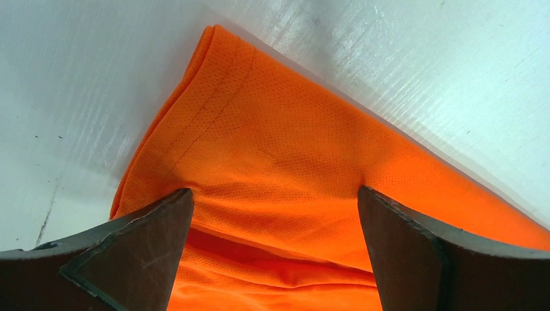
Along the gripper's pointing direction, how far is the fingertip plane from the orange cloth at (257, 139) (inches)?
0.2
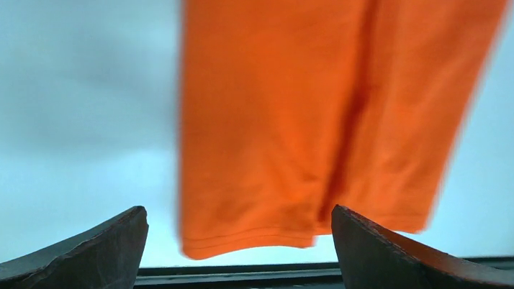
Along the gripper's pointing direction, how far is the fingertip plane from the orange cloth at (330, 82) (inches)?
4.2
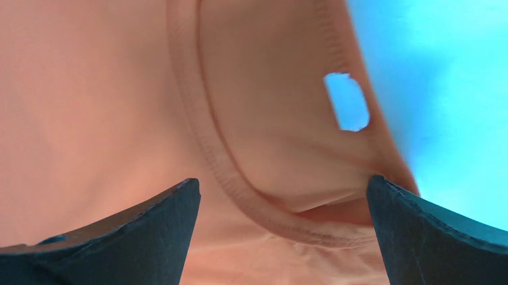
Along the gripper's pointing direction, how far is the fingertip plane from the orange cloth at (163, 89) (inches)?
1.6
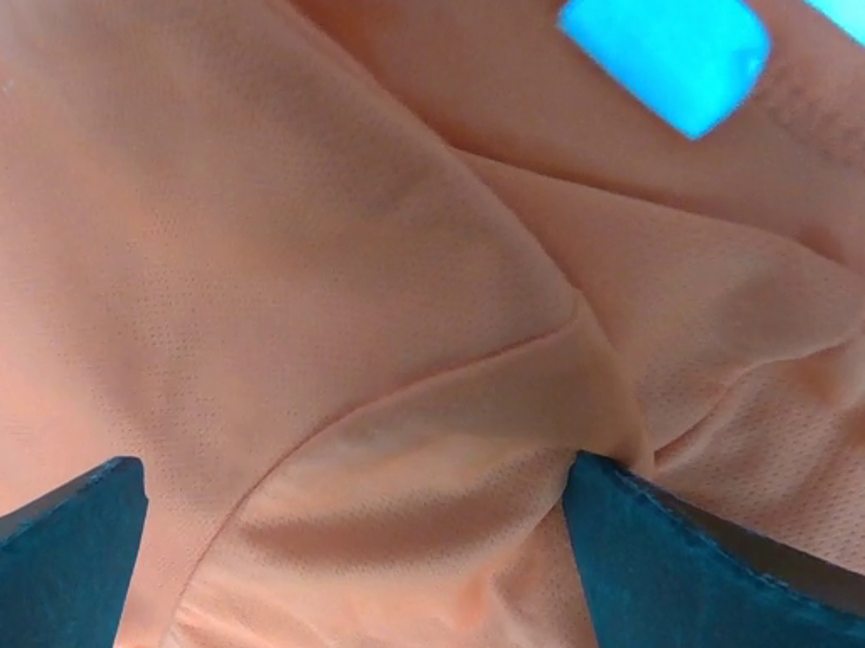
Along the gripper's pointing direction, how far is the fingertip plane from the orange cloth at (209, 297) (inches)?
1.1
